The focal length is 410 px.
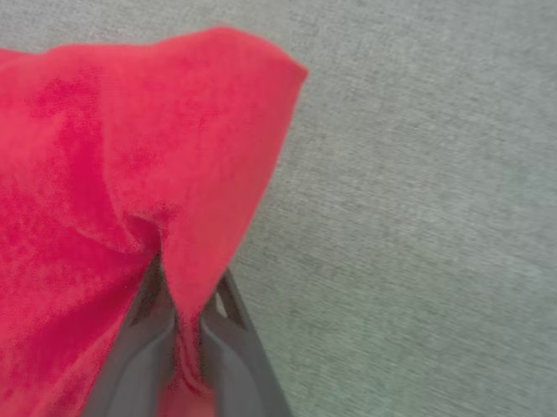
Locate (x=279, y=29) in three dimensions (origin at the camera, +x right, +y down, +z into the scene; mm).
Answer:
(1, -73, 171)

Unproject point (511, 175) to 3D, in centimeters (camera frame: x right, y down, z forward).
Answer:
(8.2, -1.2, 16.9)

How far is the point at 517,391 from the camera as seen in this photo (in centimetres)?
15.5

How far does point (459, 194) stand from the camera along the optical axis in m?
0.165

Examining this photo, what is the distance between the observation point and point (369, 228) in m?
0.158

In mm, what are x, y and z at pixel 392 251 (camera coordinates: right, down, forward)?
(39, 15, 157)

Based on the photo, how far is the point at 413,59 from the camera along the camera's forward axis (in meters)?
0.175

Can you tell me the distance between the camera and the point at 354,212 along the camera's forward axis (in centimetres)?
15.8

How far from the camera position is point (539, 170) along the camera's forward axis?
171 mm

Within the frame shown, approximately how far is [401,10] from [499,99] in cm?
5.2

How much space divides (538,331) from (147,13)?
187 millimetres

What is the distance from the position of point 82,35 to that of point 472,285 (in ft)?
0.581

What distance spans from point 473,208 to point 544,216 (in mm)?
25

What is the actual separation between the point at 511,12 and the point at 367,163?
0.092 m

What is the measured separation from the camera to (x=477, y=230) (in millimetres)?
163

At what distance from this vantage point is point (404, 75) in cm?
17.2

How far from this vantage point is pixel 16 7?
16.0cm
